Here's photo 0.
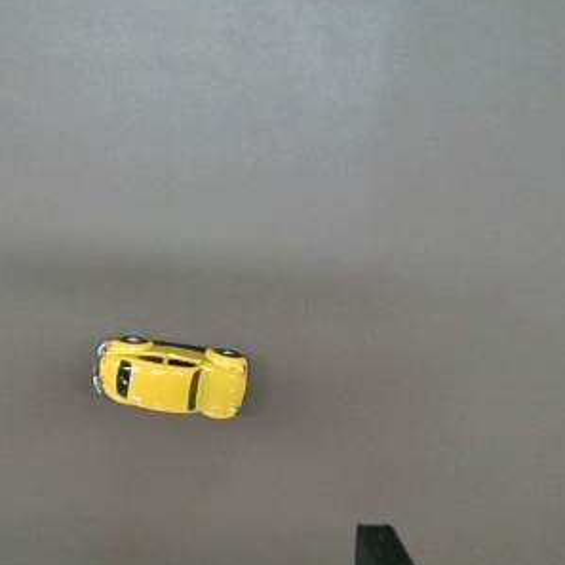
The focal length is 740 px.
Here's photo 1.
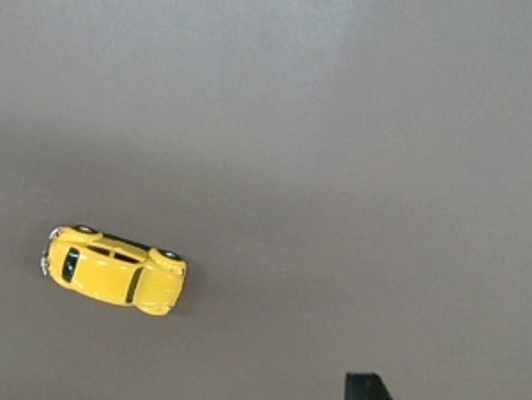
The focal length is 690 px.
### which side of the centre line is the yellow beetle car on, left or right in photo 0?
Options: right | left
left

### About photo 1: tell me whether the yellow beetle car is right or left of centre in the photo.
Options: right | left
left

